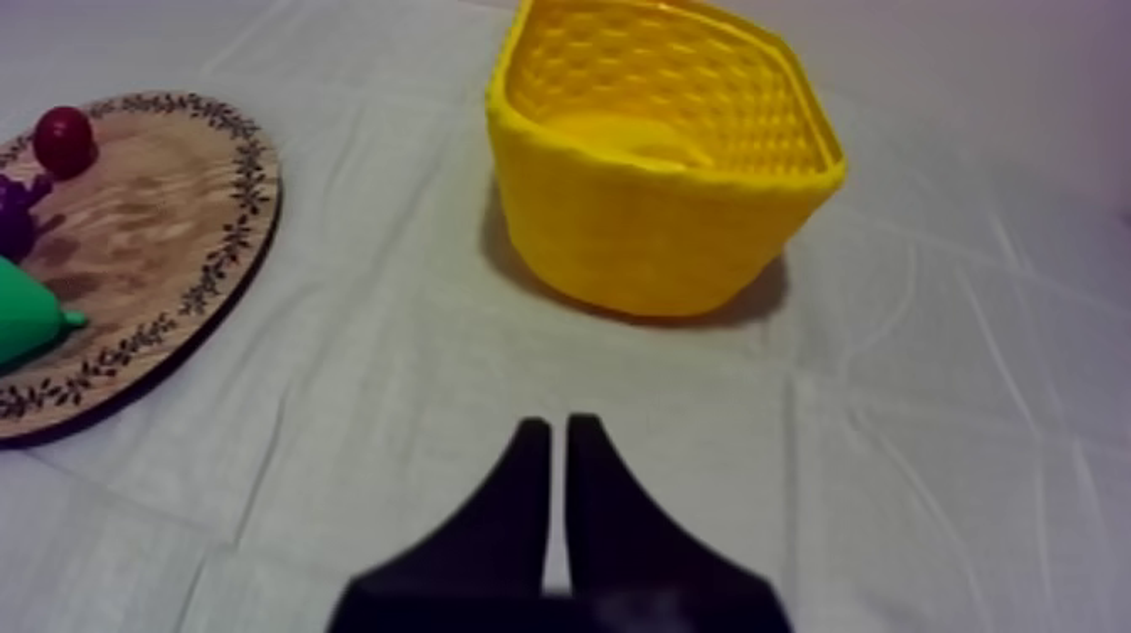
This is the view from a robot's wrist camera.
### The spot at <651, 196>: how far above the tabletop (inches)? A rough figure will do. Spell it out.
four inches

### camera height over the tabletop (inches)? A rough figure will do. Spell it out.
ten inches

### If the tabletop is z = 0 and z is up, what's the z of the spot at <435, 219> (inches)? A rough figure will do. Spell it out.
zero inches

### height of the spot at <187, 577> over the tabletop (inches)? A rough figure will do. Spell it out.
zero inches

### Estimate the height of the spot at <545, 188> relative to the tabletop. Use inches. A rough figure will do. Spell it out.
three inches

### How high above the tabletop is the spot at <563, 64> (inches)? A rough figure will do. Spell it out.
two inches

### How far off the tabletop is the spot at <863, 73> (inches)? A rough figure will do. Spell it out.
one inch

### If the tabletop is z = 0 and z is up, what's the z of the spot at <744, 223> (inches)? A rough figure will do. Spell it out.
three inches

